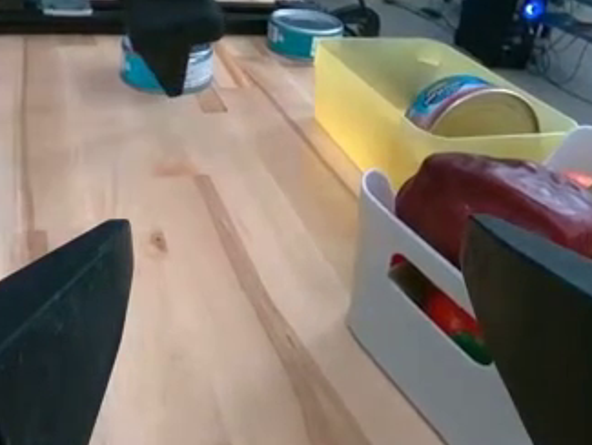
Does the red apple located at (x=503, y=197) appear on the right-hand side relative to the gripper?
yes
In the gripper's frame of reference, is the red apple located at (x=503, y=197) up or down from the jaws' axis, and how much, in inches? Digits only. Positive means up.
-1.5
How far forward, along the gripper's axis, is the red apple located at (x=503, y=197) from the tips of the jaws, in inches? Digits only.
4.0
